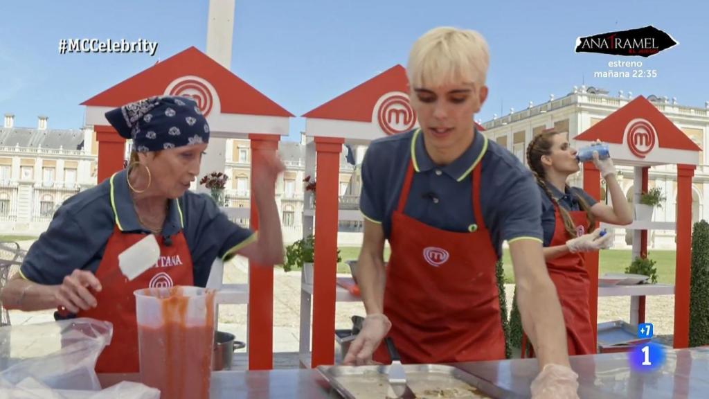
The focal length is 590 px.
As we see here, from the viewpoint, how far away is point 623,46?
23.9 ft

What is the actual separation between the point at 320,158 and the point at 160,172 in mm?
2305

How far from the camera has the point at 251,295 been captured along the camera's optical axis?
3.64 m

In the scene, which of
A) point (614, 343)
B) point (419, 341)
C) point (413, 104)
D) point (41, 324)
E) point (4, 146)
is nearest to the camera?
point (41, 324)

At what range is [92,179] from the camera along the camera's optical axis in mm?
52656

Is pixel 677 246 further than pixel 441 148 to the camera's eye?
Yes

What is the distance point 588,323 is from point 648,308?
9.37 m

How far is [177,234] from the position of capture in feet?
5.58

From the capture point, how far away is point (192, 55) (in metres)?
3.58

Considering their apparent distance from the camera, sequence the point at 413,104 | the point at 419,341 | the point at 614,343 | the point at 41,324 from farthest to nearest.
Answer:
the point at 614,343
the point at 419,341
the point at 413,104
the point at 41,324

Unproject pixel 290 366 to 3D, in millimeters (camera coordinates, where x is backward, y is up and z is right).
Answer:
(-5195, -1468, -562)

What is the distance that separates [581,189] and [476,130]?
6.01ft

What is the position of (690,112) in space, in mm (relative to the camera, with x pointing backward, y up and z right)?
(-25703, 3775, 14602)

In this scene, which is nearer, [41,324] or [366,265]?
[41,324]

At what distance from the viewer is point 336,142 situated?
3.94 metres

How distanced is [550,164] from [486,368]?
1.87 meters

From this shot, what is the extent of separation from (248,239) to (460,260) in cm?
64

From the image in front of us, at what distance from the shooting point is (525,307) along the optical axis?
1433 millimetres

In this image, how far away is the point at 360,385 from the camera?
3.99 feet

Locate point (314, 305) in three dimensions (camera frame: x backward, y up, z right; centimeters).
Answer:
(-380, -68, -26)

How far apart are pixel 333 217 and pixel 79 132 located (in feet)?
208

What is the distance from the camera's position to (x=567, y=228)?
293 centimetres

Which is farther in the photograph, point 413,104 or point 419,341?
point 419,341
